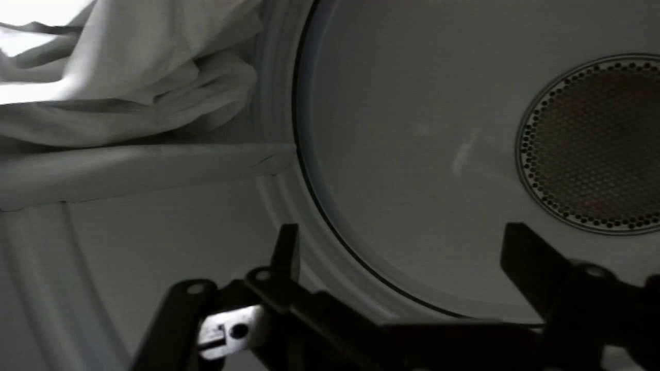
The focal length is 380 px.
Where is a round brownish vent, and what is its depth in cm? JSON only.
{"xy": [588, 143], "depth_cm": 46.8}
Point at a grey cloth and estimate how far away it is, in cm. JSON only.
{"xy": [113, 76], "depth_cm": 29.0}
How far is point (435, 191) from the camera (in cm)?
55.5
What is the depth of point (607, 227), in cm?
47.6
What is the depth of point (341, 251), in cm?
60.8
